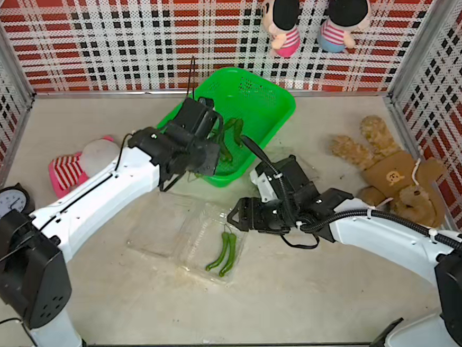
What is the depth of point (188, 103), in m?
0.64
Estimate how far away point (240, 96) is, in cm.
120.8
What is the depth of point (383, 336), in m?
0.66
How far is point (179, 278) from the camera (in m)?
0.88
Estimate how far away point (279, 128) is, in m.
1.06
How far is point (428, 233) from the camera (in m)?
0.49
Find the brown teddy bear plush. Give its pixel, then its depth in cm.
(402, 183), 93.3 cm
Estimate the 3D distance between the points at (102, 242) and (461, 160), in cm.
91.5
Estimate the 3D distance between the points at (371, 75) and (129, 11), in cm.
77.5
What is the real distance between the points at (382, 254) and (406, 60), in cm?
81.4
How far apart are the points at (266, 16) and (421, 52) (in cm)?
49.5
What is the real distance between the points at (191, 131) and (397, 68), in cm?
87.1
